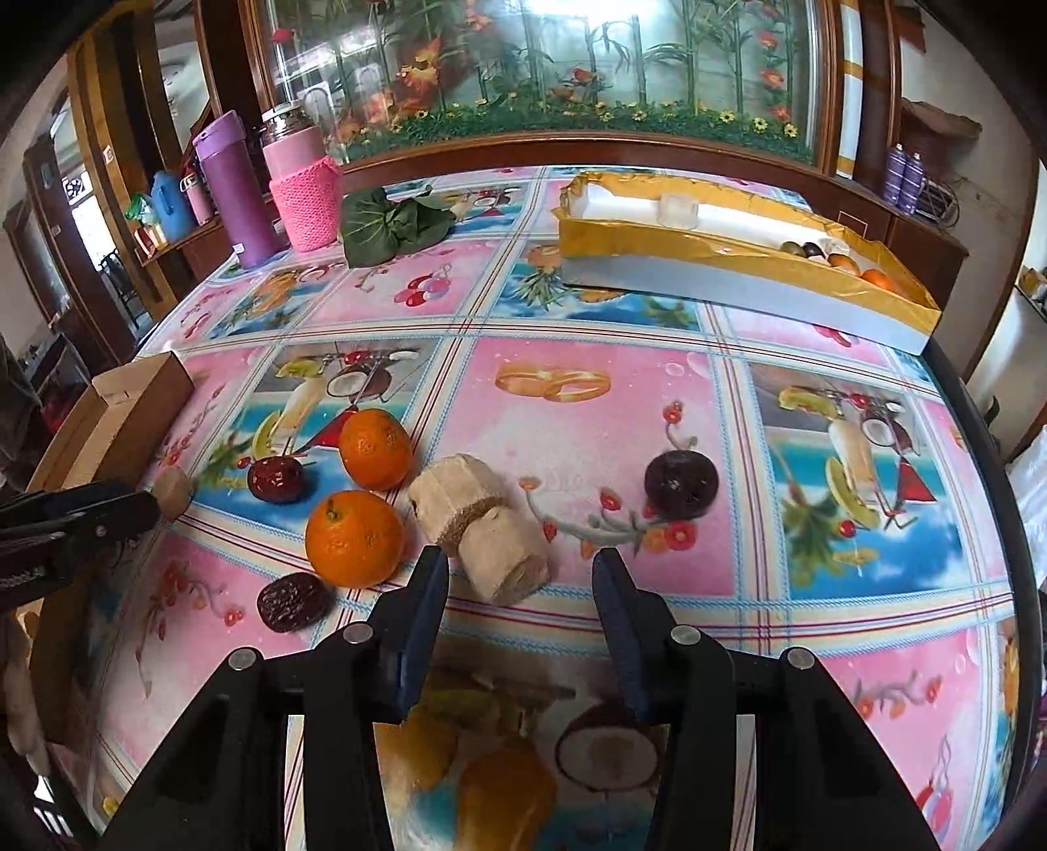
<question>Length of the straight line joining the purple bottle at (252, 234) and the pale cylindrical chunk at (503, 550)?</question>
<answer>51.9 cm</answer>
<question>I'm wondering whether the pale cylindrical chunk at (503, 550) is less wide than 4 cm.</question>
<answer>yep</answer>
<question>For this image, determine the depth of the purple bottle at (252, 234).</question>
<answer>37.4 cm</answer>
